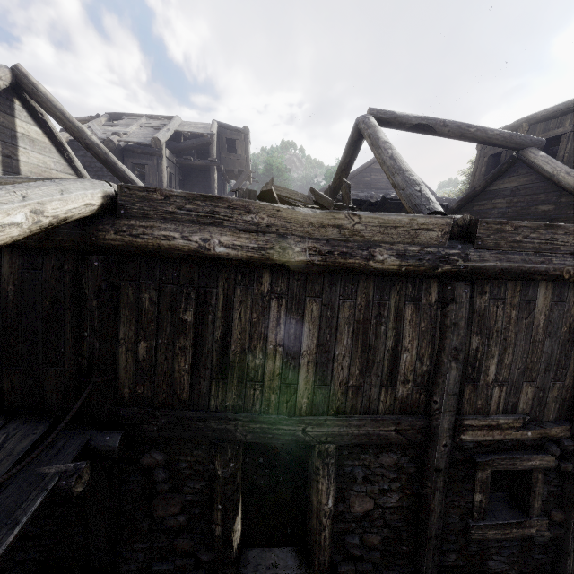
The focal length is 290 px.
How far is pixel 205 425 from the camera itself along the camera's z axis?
3945mm

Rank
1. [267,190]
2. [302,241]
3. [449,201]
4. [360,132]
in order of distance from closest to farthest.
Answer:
[302,241], [267,190], [360,132], [449,201]

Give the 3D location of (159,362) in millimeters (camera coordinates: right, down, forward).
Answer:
(-1693, 1004, 3801)

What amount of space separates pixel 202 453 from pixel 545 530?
5655 mm

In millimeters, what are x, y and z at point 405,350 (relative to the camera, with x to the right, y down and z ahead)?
(1693, 901, 4090)

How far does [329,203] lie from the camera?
271 inches

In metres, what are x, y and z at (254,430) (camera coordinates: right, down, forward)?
(-0.46, 2.01, 4.03)

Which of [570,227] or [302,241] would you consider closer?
[302,241]

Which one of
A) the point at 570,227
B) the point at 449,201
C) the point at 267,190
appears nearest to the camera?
the point at 570,227

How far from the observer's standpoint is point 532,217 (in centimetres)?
773

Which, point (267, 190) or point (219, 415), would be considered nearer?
point (219, 415)

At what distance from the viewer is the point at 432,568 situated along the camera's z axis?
455 centimetres

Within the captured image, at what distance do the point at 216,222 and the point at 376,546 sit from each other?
5.51 meters

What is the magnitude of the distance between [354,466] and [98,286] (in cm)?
433

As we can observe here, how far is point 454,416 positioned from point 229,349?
11.1 feet

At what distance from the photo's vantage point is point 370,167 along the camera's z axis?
21844 mm

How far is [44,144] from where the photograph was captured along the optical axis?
851 centimetres

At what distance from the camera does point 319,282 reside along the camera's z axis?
389cm

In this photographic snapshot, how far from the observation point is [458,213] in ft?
35.1

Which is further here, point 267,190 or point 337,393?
point 267,190

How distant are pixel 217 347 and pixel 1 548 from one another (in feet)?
8.09

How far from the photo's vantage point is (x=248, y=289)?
381 centimetres

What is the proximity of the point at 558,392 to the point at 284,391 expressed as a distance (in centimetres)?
427
